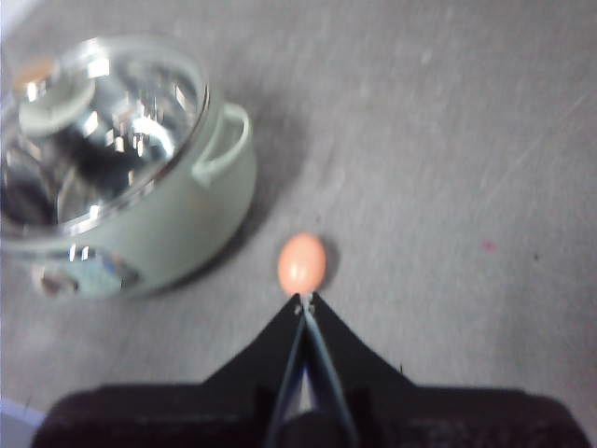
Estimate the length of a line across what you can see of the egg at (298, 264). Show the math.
Physical span ≈ 4.3 cm
Edge pixels: (278, 264), (326, 264)
Apparent span = 326 − 278 = 48 px
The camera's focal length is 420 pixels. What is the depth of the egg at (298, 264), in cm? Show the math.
Distance from the camera = focal length × physical span ÷ apparent span = 420 × 4.3 ÷ 48 = 37.6 cm
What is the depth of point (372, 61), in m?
0.527
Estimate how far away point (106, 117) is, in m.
0.467
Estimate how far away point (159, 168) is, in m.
0.321
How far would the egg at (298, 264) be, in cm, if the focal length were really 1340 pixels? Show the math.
Distance from the camera = focal length × physical span ÷ apparent span = 1340 × 4.3 ÷ 48 = 120.0 cm
